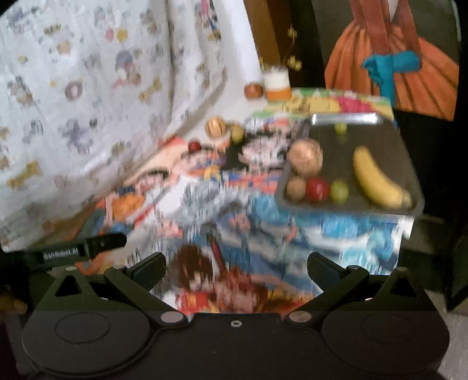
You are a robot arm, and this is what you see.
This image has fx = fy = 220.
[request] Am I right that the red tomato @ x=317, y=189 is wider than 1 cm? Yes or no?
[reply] Yes
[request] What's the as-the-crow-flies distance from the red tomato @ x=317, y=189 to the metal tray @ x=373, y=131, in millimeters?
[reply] That's roughly 234 mm.
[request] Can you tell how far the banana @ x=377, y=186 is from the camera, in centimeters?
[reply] About 22.2 cm from the camera.
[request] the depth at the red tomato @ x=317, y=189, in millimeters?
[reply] Maybe 266 mm.
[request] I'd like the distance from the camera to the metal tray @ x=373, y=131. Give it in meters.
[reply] Somewhere near 0.363 m.
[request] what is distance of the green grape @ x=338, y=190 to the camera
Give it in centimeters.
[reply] The camera is 25.9 cm from the green grape @ x=338, y=190.
